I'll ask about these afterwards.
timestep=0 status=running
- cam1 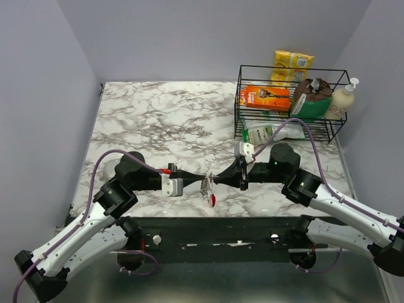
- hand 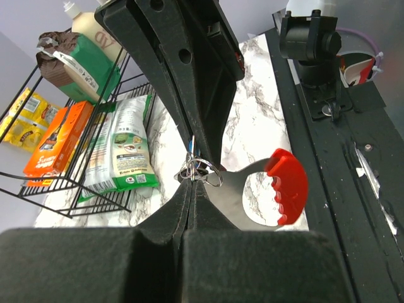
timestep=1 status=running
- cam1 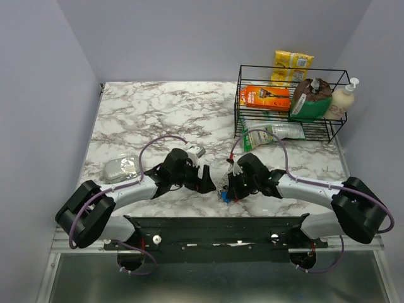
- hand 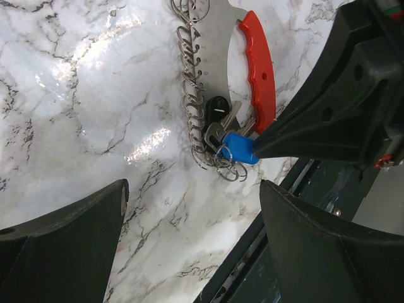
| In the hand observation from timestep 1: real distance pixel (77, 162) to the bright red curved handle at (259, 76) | 0.17 m |
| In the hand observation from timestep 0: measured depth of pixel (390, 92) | 0.42 m |
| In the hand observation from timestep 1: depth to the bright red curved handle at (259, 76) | 0.23 m |
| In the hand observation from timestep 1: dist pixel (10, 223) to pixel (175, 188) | 0.11 m |
